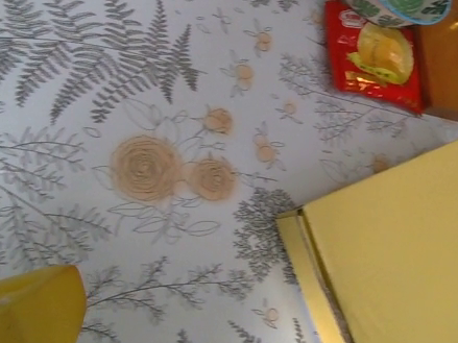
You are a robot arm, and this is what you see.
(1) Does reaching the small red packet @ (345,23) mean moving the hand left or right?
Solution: Right for the small red packet @ (345,23).
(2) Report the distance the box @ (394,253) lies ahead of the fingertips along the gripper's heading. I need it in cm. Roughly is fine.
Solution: 13 cm from the fingertips.
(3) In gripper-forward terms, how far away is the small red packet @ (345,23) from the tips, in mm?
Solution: The small red packet @ (345,23) is 275 mm ahead.
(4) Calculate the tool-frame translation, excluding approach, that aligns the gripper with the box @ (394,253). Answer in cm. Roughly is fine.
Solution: The alignment correction needed for the box @ (394,253) in the gripper's own frame is 7 cm right and 11 cm down.
